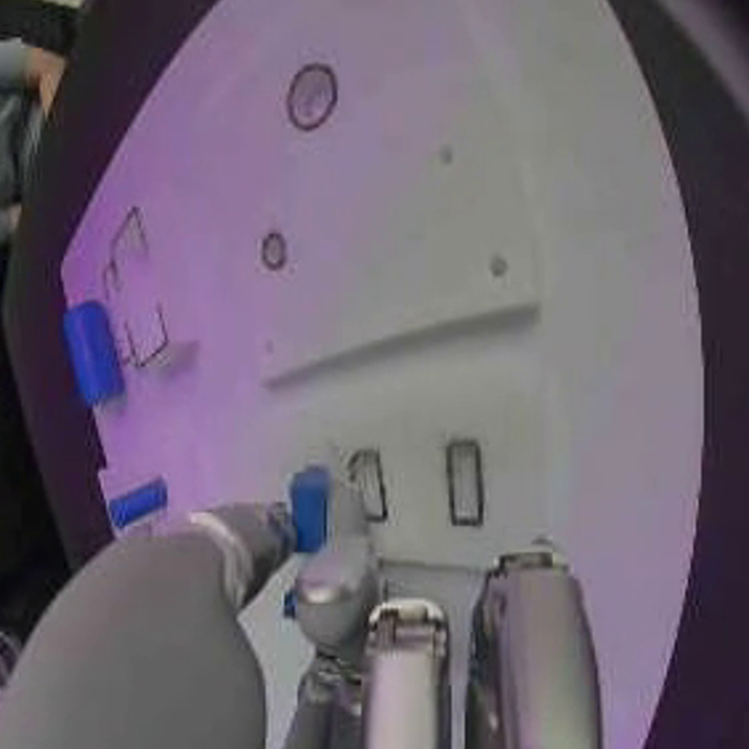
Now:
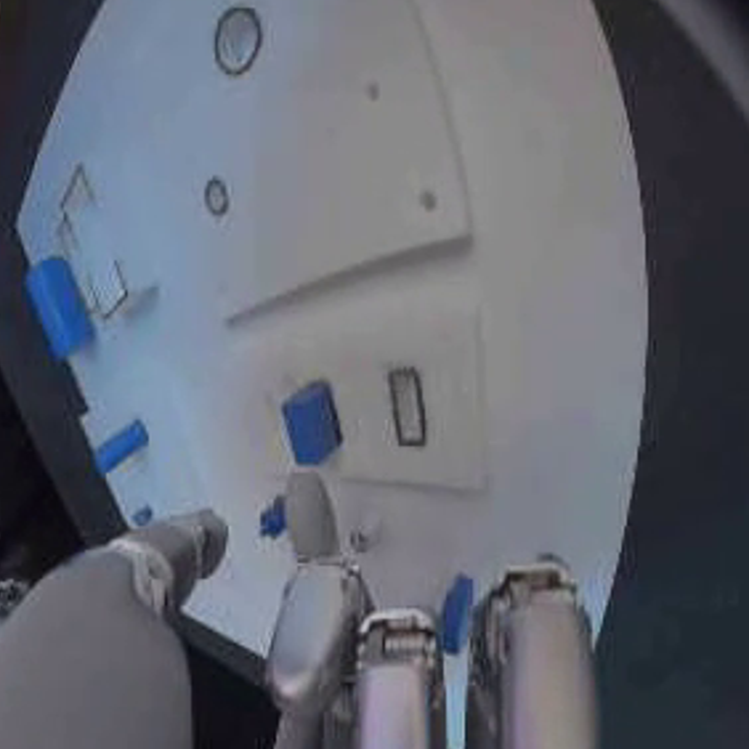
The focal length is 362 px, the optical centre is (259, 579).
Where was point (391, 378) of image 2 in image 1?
[449, 451]
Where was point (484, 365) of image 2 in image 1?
[544, 441]
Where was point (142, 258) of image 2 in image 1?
[186, 308]
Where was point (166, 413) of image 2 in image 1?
[191, 473]
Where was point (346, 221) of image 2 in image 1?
[412, 283]
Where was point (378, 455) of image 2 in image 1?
[428, 534]
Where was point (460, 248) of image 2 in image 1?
[527, 318]
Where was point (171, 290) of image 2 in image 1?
[213, 346]
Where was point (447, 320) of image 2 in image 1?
[510, 392]
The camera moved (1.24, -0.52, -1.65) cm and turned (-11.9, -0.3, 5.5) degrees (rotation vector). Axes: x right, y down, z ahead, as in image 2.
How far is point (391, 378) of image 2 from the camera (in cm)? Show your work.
Same point in image 1: (449, 451)
Lens distortion: too large to triangulate
Depth by eye ≈ 11.4 cm
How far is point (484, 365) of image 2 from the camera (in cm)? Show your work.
Same point in image 1: (544, 441)
Lens distortion: too large to triangulate
Depth by eye ≈ 9.4 cm
